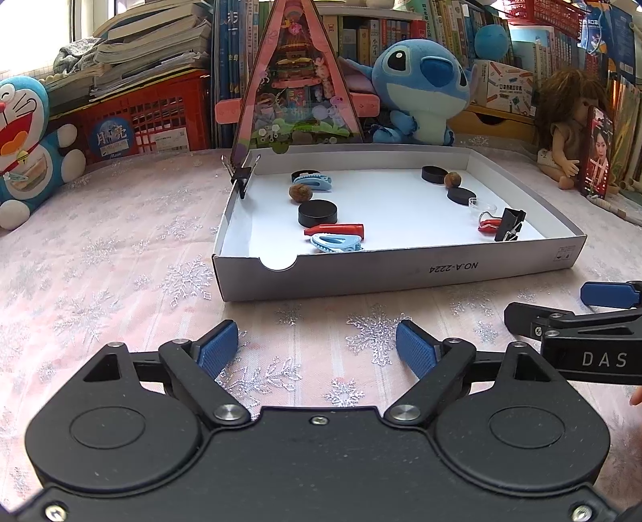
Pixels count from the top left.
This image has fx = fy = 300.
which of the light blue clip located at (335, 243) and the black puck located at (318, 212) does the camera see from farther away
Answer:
the black puck
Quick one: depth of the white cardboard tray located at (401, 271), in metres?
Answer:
About 0.178 m from the camera.
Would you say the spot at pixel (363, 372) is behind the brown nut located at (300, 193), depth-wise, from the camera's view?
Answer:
Nope.
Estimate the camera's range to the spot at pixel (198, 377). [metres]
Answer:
Roughly 0.072 m from the viewpoint.
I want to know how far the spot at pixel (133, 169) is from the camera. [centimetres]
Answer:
I'd estimate 39.0 cm.
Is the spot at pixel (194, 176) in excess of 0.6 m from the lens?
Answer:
Nope.
